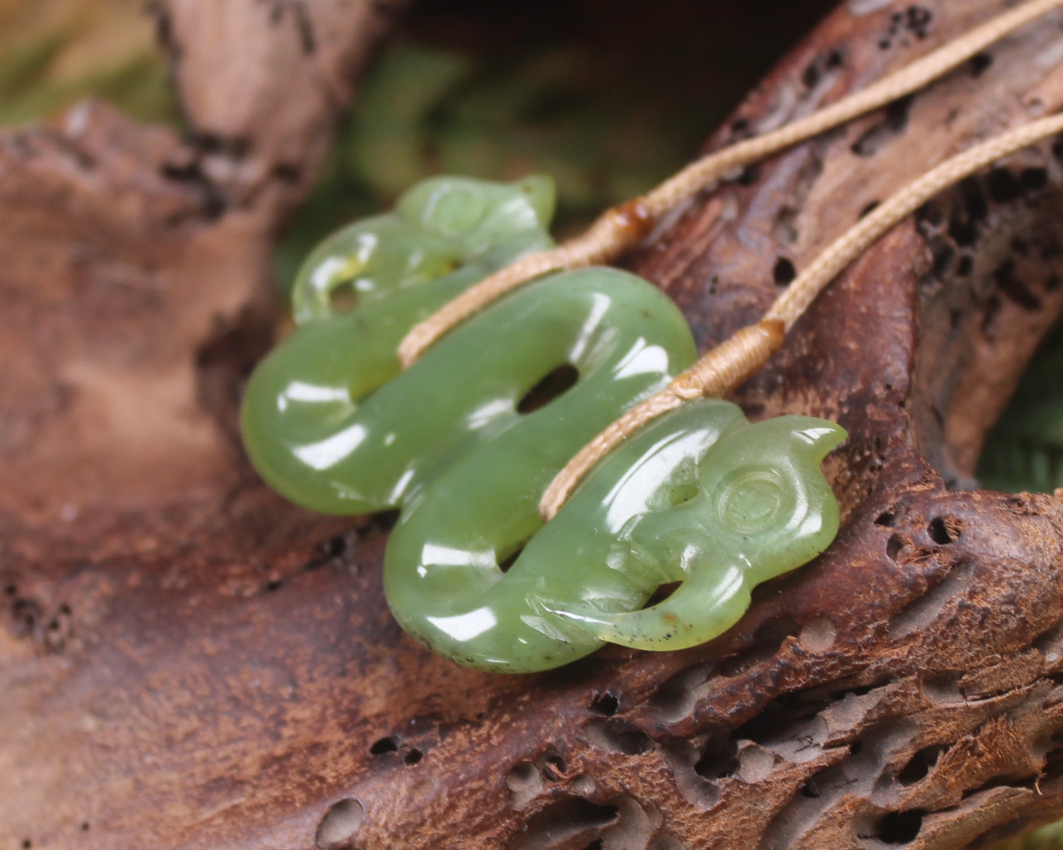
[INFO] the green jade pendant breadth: 4 centimetres
